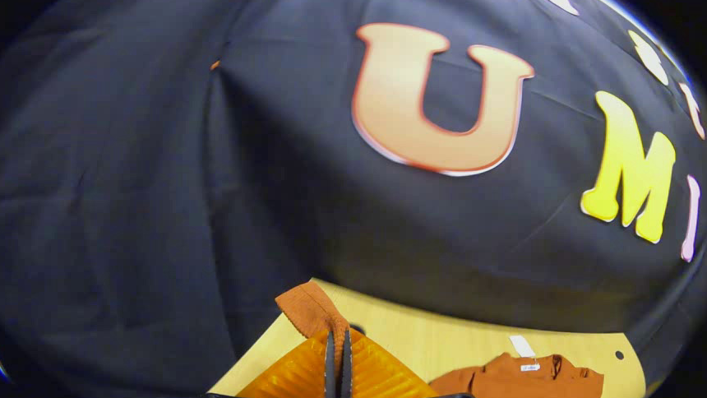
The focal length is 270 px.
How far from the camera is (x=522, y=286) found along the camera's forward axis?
412 millimetres

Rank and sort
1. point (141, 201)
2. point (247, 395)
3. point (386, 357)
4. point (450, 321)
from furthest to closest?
point (450, 321), point (141, 201), point (386, 357), point (247, 395)

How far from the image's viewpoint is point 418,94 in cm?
40.6

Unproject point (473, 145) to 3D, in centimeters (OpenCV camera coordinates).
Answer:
(19.9, -10.5, 39.7)

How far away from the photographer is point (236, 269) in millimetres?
533

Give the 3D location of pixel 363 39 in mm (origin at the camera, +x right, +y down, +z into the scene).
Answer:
(22, -344, 411)

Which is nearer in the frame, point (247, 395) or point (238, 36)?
point (247, 395)

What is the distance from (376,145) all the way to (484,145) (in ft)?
0.602

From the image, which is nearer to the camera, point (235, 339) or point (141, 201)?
point (141, 201)

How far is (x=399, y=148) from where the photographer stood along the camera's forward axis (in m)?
0.423

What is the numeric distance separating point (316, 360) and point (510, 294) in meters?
0.491

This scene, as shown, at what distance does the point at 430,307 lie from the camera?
504 mm

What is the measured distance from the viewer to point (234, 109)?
45.6cm

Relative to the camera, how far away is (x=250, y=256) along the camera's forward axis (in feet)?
1.766

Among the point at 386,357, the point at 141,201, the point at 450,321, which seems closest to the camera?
the point at 386,357

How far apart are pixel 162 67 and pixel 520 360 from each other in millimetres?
942

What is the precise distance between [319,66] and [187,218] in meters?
0.421

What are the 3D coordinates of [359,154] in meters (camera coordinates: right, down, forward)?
(0.011, -0.086, 0.437)

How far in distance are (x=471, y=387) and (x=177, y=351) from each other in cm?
66.9

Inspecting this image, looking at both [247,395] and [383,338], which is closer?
[247,395]

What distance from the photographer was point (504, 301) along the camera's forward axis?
43.6 centimetres

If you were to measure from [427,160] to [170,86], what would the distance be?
497 mm

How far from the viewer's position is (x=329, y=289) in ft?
1.789
